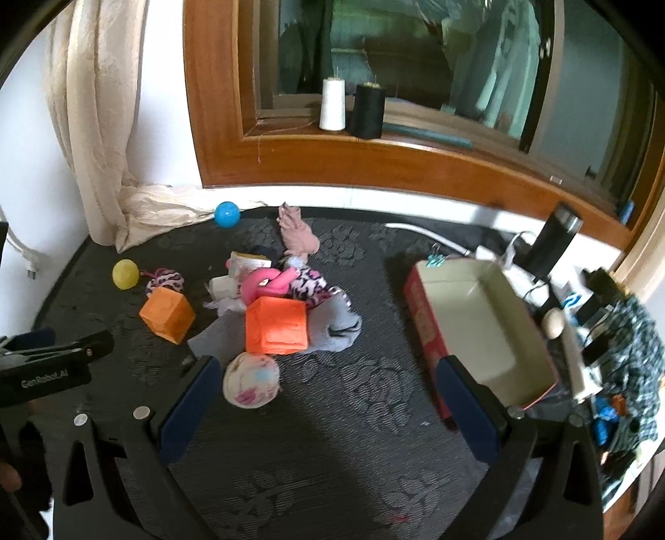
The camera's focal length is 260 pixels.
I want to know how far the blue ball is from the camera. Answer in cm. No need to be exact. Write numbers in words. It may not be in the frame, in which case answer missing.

forty-six centimetres

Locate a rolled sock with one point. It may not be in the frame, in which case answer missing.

x=250, y=381

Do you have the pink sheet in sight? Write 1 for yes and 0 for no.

0

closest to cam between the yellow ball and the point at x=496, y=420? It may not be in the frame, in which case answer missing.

the point at x=496, y=420

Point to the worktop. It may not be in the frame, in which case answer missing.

x=333, y=478

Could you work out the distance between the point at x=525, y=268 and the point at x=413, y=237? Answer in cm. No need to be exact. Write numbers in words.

twenty-six centimetres

